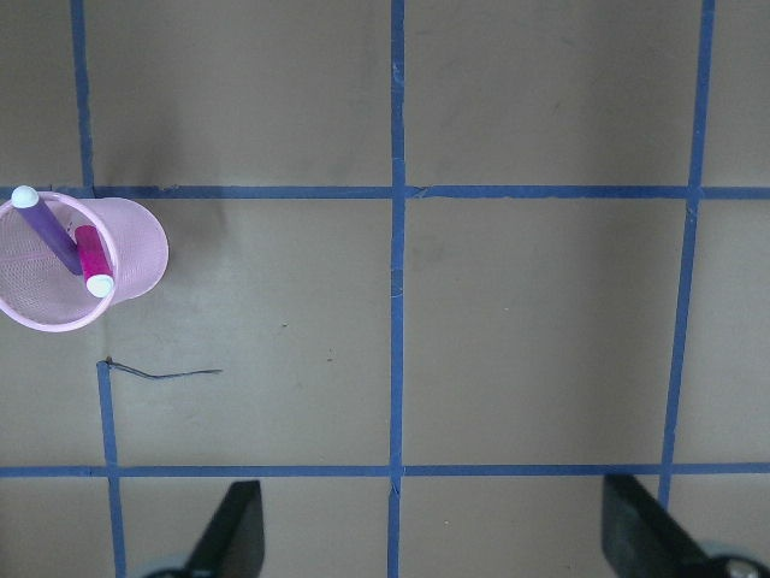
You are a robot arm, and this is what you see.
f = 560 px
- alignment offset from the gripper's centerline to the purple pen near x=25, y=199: Left 0.229 m, then up 0.092 m.
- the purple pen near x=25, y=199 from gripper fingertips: 0.307 m.
